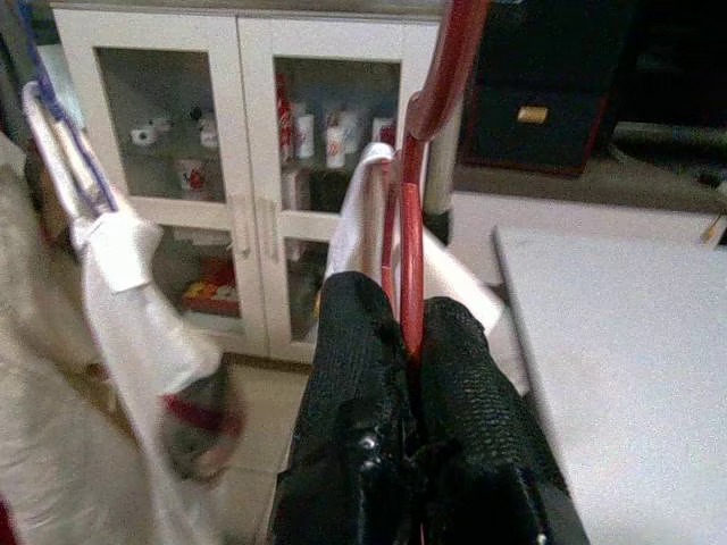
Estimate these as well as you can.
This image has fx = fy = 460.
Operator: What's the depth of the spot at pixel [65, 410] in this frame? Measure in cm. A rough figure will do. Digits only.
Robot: 41
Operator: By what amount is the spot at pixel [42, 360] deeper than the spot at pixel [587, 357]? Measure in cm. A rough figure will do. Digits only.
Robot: 6
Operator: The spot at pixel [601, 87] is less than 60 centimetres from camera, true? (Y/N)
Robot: N
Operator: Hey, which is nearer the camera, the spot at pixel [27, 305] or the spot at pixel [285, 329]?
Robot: spot at pixel [27, 305]
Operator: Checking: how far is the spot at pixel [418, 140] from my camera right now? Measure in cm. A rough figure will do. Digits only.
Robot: 8
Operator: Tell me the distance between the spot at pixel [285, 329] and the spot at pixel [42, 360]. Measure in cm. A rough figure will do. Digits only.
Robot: 76
